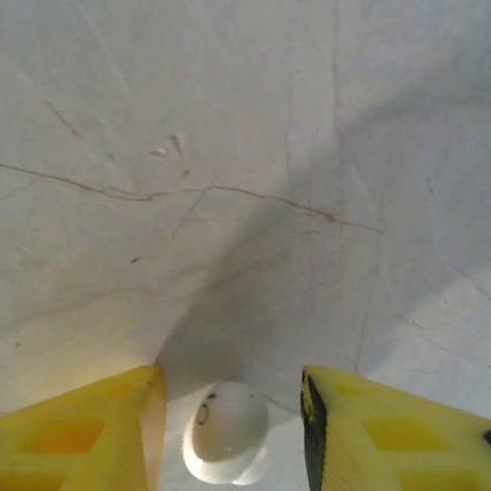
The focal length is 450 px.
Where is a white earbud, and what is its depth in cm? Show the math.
Location: (227, 435)
Endpoints: (183, 433), (268, 433)
Span in the image = 268 - 183 = 85 px
True span ~ 1.8 cm
Distance from the camera = focal length * true span / span in the image = 450 * 1.8 / 85 = 9.5 cm
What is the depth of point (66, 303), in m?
0.08
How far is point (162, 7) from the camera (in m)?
0.06
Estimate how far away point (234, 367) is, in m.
0.10
